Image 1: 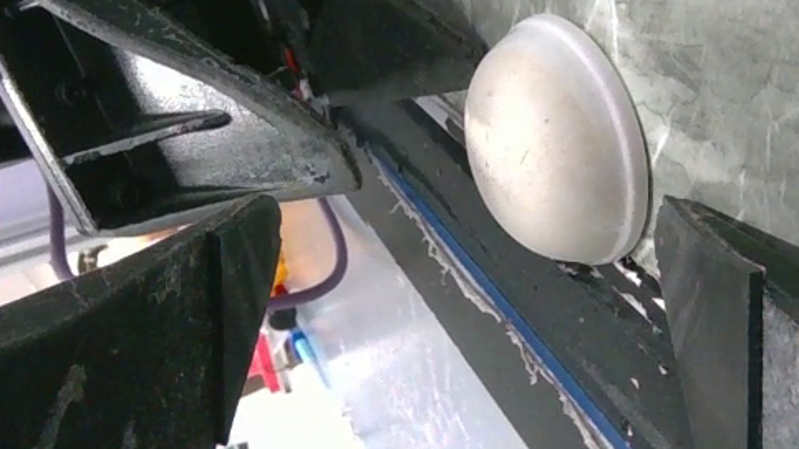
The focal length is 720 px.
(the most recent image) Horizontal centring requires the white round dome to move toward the left.
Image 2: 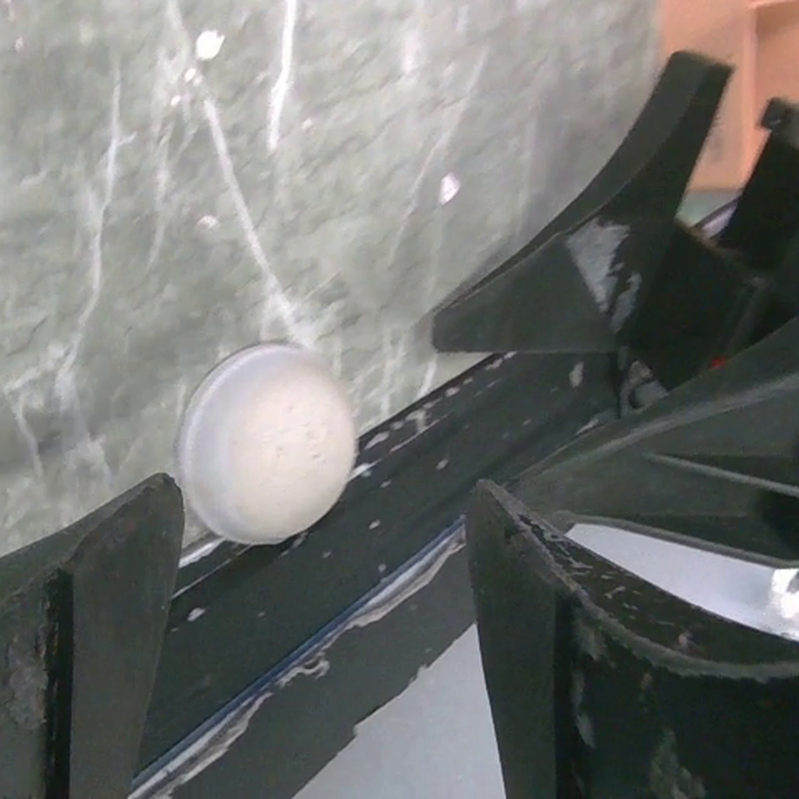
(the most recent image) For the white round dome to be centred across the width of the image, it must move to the right.
